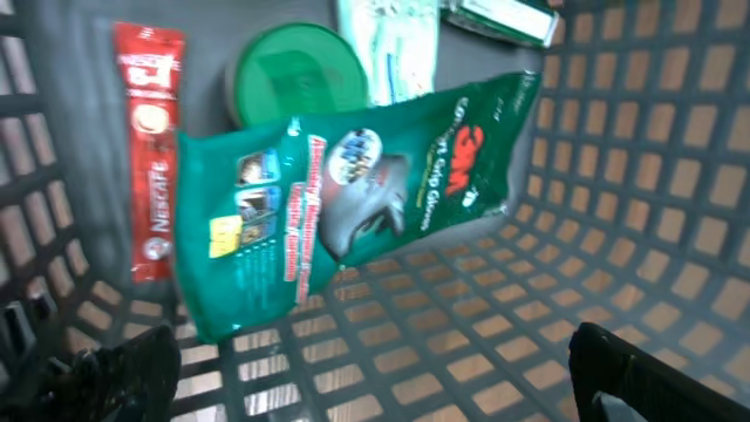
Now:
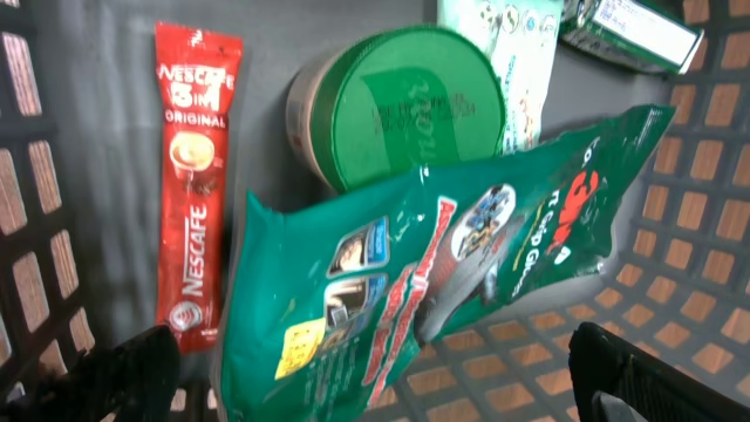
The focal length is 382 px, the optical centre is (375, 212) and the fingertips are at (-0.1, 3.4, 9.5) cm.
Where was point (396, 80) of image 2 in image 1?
[282, 60]
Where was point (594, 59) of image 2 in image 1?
[480, 37]
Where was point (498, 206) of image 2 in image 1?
[365, 145]
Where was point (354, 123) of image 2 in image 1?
[255, 90]
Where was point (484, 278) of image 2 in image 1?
[386, 209]
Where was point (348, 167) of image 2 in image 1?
[253, 120]
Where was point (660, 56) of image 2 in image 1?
[525, 33]
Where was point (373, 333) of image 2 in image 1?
[284, 236]
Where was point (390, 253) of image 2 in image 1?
[281, 173]
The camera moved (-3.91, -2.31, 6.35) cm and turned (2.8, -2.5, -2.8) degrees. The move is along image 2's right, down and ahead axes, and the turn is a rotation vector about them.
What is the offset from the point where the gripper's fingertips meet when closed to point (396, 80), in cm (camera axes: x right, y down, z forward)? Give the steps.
Same point in image 1: (282, 60)
Lens distortion: small
Without the rotation = (282, 60) rotated by (-2.8, 2.5, 2.8) degrees = (308, 79)
Disparity in x = 308 - 396 = -88 px
Pixels from centre = 308 - 375 = -67 px
Depth = (focal length × move right - pixels from centre × move ahead) / disparity = (382 × (-3.91) - (-67) × 6.35) / (-88) = (-1493.62 - (-425.45)) / (-88) = -1068.17 / (-88) = 12.1 cm
Right of the camera = (x - centre x) × depth / focal length = (396 - 375) × 12.1 / 382 = 0.7 cm
Down from the camera = (y - centre y) × depth / focal length = (80 - 212) × 12.1 / 382 = -4.2 cm
From the fingertips = (right, down, depth) - fingertips = (0.7, -4.2, 12.1) - (-0.1, 3.4, 9.5) = (0.8, -7.6, 2.6) cm
If I closed now, would that point be between the fingertips? no
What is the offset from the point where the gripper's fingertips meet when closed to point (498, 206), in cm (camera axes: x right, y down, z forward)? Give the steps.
Same point in image 1: (365, 145)
Lens distortion: small
Without the rotation = (365, 145) rotated by (-2.8, 2.5, 2.8) degrees = (384, 164)
Disparity in x = 384 - 498 = -114 px
Pixels from centre = 384 - 375 = 9 px
Depth = (focal length × move right - pixels from centre × move ahead) / disparity = (382 × (-3.91) - 9 × 6.35) / (-114) = (-1493.62 - 57.15) / (-114) = -1550.77 / (-114) = 13.6 cm
Right of the camera = (x - centre x) × depth / focal length = (498 - 375) × 13.6 / 382 = 4.4 cm
Down from the camera = (y - centre y) × depth / focal length = (206 - 212) × 13.6 / 382 = -0.2 cm
From the fingertips = (right, down, depth) - fingertips = (4.4, -0.2, 13.6) - (-0.1, 3.4, 9.5) = (4.5, -3.6, 4.1) cm
If I closed now, would that point be between the fingertips? no
